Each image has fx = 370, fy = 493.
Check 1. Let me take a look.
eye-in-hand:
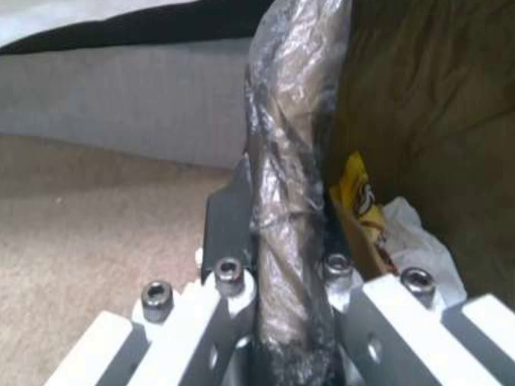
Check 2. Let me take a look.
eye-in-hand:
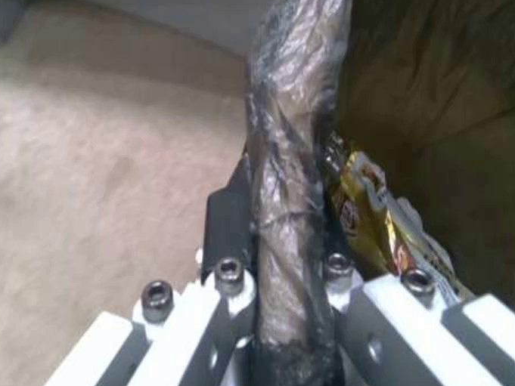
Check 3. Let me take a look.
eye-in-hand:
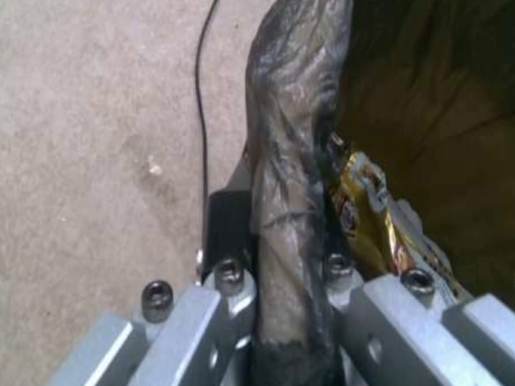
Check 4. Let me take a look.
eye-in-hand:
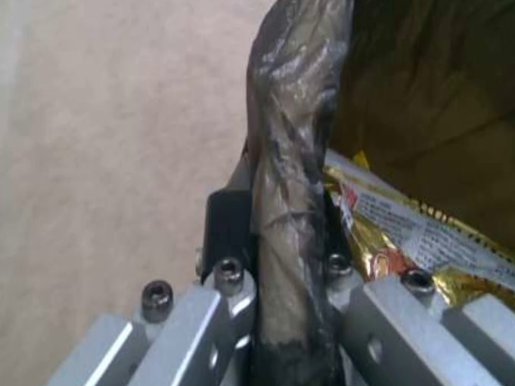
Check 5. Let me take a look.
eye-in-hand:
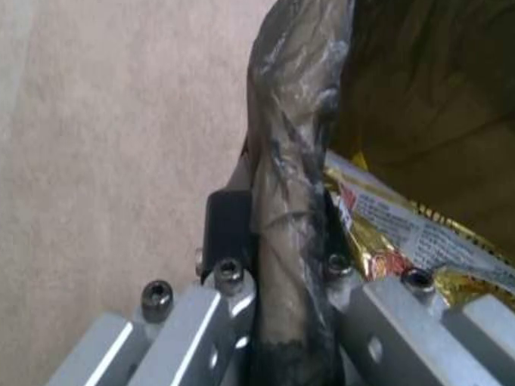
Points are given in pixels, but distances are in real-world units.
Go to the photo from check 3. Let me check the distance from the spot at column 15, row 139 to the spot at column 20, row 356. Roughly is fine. 25 centimetres
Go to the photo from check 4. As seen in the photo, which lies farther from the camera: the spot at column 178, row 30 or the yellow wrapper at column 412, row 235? the spot at column 178, row 30
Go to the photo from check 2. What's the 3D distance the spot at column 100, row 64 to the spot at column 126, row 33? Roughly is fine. 7 centimetres
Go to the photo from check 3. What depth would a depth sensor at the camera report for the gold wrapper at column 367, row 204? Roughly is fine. 29 centimetres
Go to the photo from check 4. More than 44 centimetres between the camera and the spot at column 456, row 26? no
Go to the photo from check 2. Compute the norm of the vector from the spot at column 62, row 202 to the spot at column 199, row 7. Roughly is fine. 34 centimetres
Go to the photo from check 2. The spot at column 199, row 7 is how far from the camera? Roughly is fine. 64 centimetres
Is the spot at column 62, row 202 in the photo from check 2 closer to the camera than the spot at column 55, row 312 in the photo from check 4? no
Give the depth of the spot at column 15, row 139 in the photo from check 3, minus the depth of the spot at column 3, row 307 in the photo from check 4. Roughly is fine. 8 centimetres
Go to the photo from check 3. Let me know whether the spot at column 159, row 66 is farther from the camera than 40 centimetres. yes
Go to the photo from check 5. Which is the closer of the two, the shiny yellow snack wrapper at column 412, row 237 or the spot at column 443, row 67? the spot at column 443, row 67
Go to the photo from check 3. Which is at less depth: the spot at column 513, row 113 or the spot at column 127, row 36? the spot at column 513, row 113
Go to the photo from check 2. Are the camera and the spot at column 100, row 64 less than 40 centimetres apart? no
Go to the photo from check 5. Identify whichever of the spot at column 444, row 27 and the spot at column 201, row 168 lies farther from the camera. the spot at column 201, row 168
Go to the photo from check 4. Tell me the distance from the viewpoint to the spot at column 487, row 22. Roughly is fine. 20 centimetres
